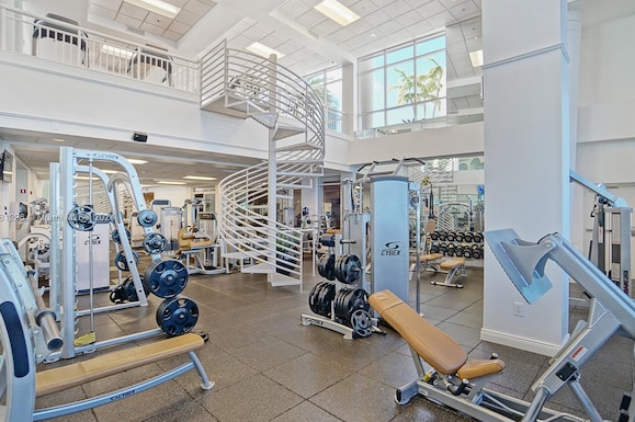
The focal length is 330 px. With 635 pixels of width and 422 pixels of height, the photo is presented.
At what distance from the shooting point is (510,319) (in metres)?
3.34

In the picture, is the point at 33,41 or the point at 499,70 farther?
the point at 33,41

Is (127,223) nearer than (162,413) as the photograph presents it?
No

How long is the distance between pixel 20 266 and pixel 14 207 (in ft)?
18.1

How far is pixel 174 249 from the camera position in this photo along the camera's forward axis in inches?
209

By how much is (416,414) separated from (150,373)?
2251 millimetres

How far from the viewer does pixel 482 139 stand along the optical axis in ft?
26.3

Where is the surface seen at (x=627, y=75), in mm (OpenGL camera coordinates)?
(6596, 2882, -6860)

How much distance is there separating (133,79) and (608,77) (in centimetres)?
973

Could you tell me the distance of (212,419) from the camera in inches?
87.5

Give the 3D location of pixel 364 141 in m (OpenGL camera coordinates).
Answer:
(1.51, 2.19, -10.45)

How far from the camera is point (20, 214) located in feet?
20.8

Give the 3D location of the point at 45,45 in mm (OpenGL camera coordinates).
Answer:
(-5306, 3230, -6630)

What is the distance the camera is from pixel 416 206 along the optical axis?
444 cm

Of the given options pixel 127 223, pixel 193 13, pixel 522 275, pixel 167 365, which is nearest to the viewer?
pixel 522 275

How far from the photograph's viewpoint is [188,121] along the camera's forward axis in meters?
6.70

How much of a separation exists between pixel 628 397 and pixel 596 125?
289 inches

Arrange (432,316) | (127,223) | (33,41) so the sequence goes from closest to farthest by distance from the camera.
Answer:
(432,316), (33,41), (127,223)

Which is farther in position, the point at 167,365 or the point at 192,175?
the point at 192,175

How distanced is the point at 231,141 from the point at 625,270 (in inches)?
270

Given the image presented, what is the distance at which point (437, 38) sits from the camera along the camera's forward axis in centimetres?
1032

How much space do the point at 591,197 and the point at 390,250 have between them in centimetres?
609

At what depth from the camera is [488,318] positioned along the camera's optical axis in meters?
3.50
